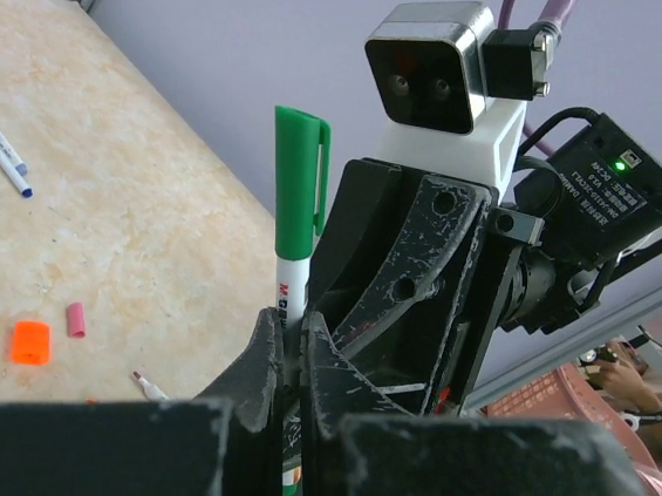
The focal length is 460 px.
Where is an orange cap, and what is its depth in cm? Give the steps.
Pixel: (31, 344)
Edge pixels: (31, 320), (31, 364)
Apparent span = 364 - 320 = 44 px
Actual span ~ 3.4 cm
Distance from the camera = focal length * actual span / apparent span = 460 * 3.4 / 44 = 35.5 cm
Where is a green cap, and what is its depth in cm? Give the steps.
Pixel: (304, 134)
Edge pixels: (302, 113), (302, 258)
Apparent span = 258 - 113 = 145 px
Actual span ~ 3.9 cm
Distance from the camera = focal length * actual span / apparent span = 460 * 3.9 / 145 = 12.4 cm
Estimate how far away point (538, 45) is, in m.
0.15
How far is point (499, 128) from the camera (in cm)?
17.0
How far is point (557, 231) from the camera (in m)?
0.21
